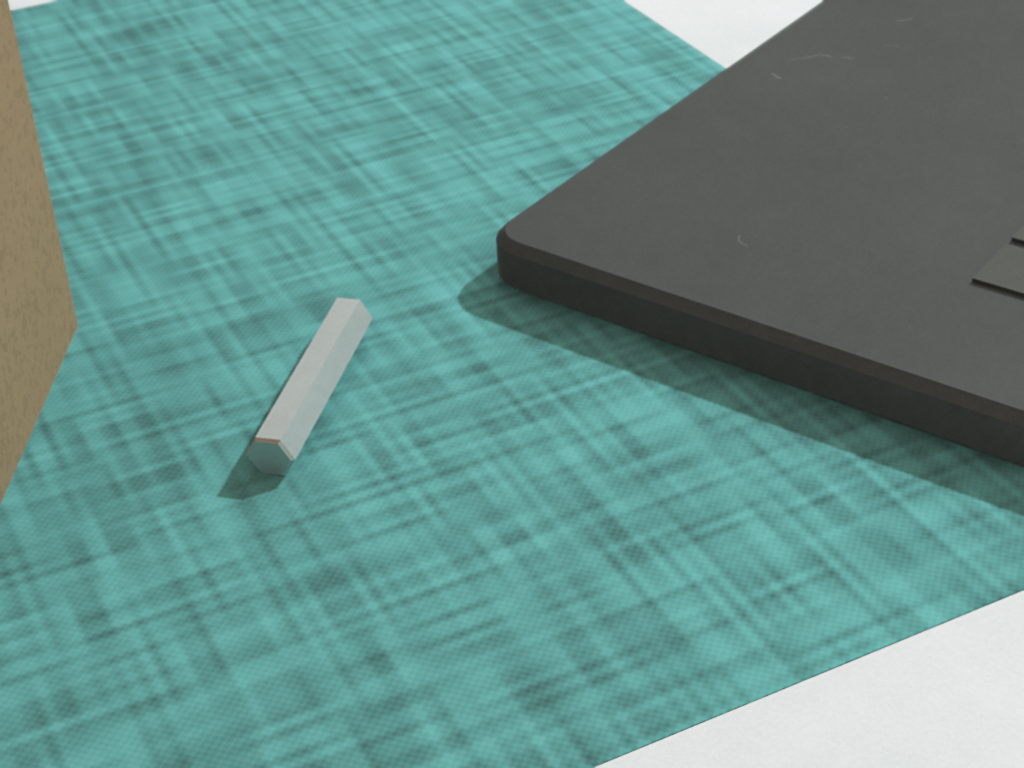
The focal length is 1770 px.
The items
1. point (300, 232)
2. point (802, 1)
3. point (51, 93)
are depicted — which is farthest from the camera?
point (802, 1)

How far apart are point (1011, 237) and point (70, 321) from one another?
0.639ft

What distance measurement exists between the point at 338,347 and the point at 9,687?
9.7 centimetres

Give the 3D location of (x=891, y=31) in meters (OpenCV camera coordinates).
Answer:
(0.097, -0.090, 0.449)

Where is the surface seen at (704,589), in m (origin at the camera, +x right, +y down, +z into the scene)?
(0.032, 0.034, 0.295)

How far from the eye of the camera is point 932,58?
435mm

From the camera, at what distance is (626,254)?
1.190 feet

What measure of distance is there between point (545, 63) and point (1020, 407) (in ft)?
0.650

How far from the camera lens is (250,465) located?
329 millimetres

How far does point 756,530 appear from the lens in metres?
0.307

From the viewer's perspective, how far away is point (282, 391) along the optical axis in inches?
13.12

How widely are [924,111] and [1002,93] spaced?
0.021 meters

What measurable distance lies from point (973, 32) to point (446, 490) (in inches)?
8.28

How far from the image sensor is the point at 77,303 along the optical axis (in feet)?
1.243

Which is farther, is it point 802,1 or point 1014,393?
point 802,1

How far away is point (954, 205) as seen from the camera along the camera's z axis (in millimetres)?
374

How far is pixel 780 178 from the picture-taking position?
0.387m

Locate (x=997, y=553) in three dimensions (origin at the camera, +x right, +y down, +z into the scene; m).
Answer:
(0.082, 0.029, 0.299)

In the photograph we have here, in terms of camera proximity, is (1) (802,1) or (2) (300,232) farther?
(1) (802,1)

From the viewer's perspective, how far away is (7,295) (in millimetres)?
327

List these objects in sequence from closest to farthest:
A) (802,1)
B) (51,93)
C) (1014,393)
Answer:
(1014,393) → (51,93) → (802,1)

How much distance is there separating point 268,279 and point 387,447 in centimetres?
6.9

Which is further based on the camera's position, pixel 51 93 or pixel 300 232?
pixel 51 93
